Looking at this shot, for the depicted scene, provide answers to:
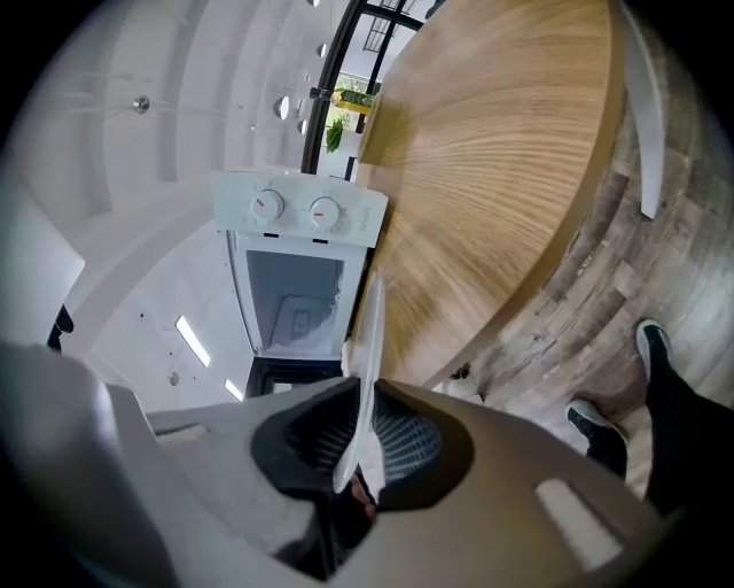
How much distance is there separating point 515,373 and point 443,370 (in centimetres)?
83.2

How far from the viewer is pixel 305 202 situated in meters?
0.201

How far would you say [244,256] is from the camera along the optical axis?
0.254m

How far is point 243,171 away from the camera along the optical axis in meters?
0.160

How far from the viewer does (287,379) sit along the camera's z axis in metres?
0.383

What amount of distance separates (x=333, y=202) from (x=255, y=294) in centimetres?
24.6

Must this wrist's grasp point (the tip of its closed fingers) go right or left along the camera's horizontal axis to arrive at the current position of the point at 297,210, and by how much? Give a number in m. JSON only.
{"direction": "left", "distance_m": 0.086}

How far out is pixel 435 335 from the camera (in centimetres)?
13.5

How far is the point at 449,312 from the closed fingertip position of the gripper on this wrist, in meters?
0.080

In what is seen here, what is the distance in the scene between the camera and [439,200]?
14.2cm

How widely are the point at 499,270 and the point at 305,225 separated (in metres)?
0.225

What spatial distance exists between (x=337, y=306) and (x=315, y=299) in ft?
1.001

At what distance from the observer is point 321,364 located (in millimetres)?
435

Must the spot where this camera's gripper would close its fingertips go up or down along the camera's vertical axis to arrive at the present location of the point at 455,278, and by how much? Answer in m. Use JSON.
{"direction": "up", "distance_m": 0.063}

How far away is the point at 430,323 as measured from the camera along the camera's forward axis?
143mm

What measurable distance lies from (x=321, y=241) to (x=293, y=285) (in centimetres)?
38.1

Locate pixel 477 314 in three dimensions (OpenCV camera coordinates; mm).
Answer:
(69, 14, 97)

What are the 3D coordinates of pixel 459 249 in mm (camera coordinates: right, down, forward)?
(68, -32, 118)

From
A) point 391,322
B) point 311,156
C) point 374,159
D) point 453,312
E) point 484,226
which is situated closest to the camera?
point 484,226

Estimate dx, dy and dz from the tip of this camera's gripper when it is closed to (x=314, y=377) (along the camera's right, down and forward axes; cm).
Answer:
(-13.0, 16.6, 30.2)

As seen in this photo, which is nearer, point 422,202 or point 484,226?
point 484,226

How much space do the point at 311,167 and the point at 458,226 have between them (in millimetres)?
945

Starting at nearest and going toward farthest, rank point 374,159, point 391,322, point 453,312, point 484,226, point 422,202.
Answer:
point 484,226 < point 453,312 < point 422,202 < point 391,322 < point 374,159

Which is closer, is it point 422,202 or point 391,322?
point 422,202

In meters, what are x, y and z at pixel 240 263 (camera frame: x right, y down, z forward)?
(-0.223, -0.050, 0.259)

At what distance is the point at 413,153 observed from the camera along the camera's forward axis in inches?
7.62

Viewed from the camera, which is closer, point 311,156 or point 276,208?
point 276,208
